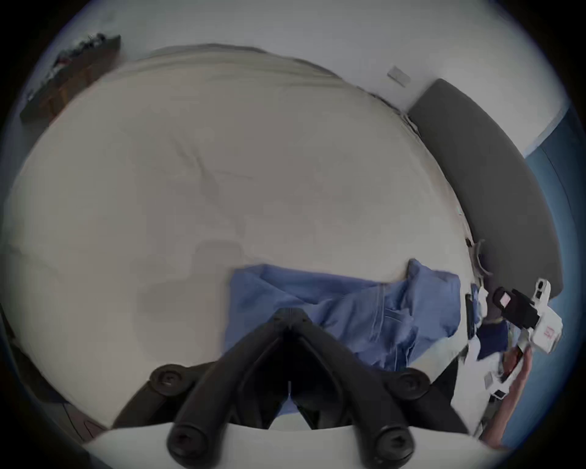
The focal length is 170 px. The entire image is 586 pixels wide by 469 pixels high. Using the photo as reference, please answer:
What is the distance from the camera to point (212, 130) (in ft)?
0.77

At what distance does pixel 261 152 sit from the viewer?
0.25 m

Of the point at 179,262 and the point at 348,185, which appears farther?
the point at 348,185

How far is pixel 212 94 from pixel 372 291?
49.3cm

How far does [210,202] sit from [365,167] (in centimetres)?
30.9

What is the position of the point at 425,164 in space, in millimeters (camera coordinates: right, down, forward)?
(564, -304, 562)

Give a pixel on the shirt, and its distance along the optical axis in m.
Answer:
(364,304), 0.191 m

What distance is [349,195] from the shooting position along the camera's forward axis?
0.896 feet

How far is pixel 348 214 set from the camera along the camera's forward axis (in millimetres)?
254

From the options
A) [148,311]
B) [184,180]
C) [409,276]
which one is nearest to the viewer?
[148,311]

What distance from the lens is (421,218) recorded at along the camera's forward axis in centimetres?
34.6

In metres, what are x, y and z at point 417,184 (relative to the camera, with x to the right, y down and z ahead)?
(0.366, -0.150, 0.417)

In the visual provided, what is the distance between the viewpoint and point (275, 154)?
254mm

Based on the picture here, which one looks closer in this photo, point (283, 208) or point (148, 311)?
point (148, 311)

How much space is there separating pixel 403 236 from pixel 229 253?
0.30 metres

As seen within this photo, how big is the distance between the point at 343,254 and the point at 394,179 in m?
0.28

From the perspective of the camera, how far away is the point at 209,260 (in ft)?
0.53

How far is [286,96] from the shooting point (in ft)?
1.21
